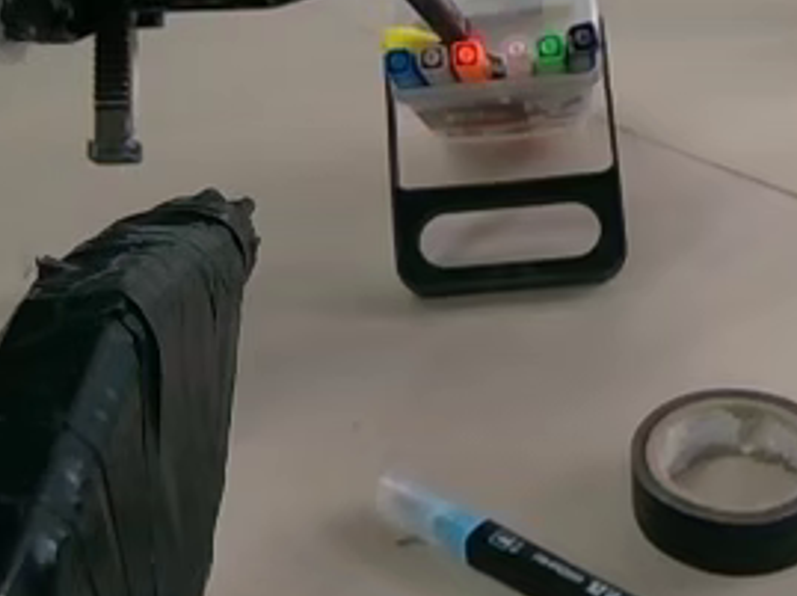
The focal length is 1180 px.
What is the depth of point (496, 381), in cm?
34.9
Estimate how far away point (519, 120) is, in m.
0.394
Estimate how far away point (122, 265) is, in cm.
7.9
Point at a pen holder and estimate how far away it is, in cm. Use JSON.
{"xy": [514, 137], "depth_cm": 40.4}
